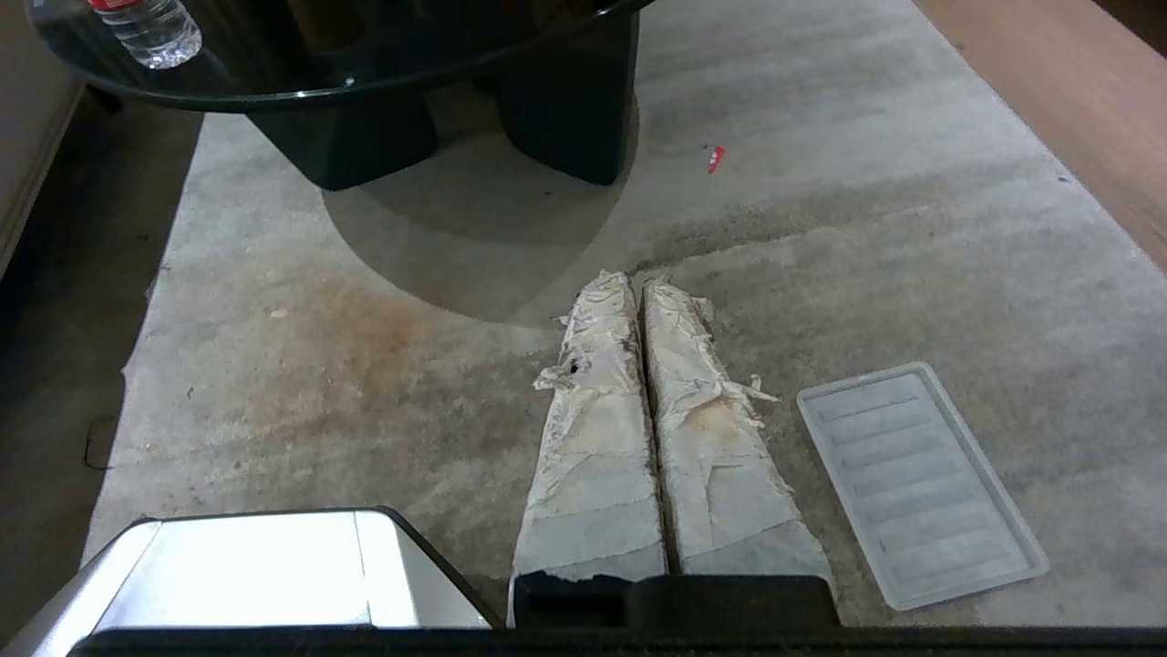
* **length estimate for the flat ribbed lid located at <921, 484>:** 272 mm
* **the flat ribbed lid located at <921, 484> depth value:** 694 mm
